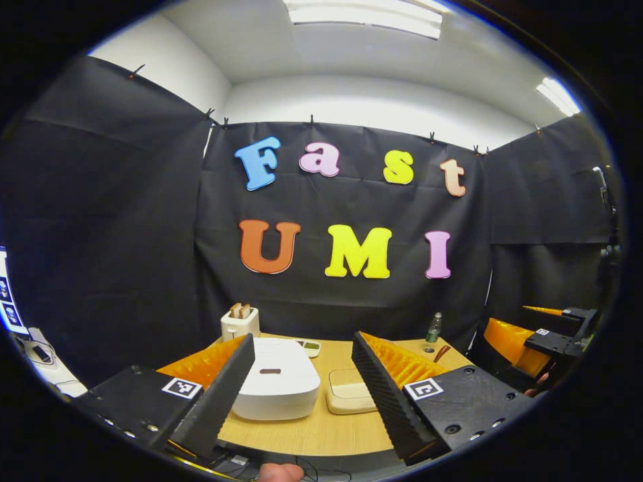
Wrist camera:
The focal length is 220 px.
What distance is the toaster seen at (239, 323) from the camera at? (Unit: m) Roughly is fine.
0.73
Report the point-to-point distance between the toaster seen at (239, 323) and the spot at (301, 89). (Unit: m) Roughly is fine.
1.75
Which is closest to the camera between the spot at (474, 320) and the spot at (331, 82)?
spot at (474, 320)
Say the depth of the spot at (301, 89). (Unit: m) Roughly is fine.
1.22
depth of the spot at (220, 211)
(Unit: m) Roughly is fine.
1.07
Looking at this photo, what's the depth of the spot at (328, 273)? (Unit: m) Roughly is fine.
1.07
